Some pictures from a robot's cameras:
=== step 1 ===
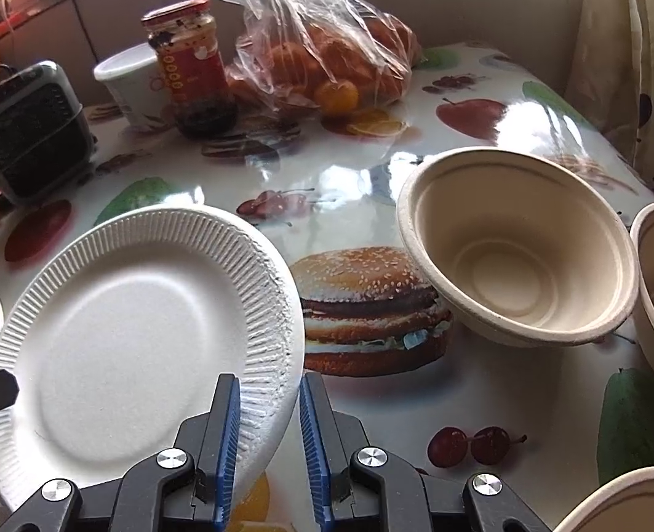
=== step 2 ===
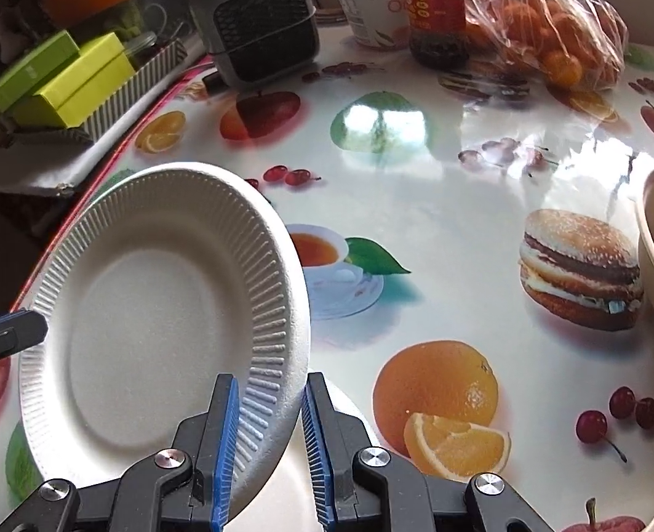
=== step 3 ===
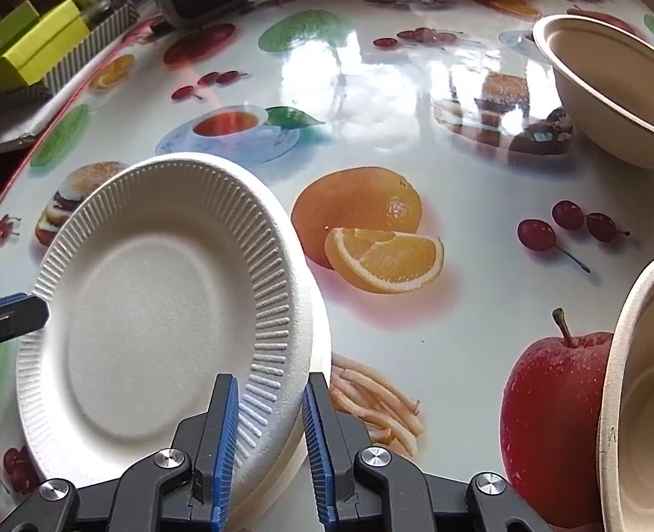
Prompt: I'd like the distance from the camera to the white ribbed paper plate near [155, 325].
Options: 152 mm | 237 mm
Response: 152 mm

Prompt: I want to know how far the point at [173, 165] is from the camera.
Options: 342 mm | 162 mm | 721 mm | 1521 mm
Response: 162 mm

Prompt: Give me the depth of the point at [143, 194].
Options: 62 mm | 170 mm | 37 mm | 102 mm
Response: 170 mm

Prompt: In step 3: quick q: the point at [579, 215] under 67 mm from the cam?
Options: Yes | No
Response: No

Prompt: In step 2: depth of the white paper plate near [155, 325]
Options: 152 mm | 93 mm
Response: 152 mm

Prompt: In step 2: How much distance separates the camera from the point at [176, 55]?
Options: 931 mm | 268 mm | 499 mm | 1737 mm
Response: 499 mm

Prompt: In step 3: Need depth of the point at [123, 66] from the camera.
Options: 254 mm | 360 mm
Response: 360 mm

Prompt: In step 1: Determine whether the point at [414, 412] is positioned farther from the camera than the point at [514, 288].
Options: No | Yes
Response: No

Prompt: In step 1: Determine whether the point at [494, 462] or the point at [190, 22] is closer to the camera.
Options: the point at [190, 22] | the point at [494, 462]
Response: the point at [494, 462]

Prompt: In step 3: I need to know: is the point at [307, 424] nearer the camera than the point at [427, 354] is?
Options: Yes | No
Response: Yes

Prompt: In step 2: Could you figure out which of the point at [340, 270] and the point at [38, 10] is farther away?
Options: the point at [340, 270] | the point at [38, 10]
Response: the point at [38, 10]

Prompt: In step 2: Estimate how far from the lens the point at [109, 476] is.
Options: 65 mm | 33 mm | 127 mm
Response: 127 mm

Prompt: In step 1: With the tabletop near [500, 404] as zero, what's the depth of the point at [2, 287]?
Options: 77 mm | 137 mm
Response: 77 mm

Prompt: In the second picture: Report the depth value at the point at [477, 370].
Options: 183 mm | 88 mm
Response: 183 mm

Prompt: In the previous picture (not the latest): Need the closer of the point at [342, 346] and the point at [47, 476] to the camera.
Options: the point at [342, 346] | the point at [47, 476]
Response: the point at [47, 476]

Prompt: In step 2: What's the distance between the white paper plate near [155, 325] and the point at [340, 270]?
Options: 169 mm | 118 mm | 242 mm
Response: 118 mm

